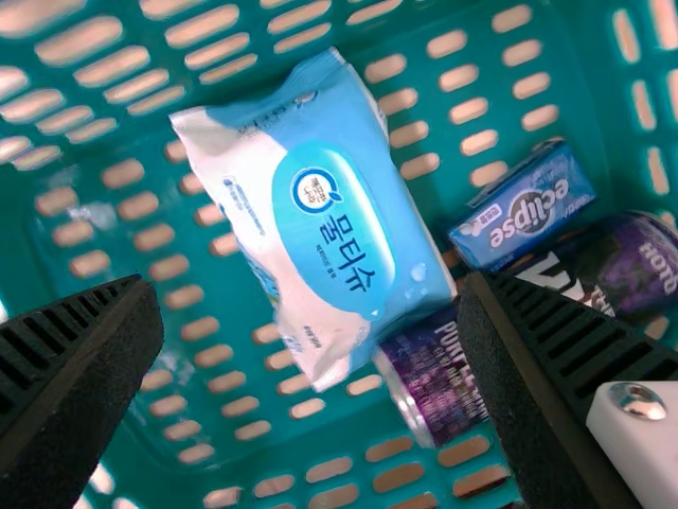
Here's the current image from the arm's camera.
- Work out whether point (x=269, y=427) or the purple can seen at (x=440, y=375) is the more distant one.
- Point (x=269, y=427), it's more distant.
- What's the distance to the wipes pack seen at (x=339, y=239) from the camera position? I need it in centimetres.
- It's 18 cm away.
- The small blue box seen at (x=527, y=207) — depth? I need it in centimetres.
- The small blue box seen at (x=527, y=207) sits about 21 cm away.
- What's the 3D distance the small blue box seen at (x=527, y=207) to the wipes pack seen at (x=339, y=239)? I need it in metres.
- It comes to 0.10 m.
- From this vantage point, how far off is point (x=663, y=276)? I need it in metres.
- Roughly 0.19 m.
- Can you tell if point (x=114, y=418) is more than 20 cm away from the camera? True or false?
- false
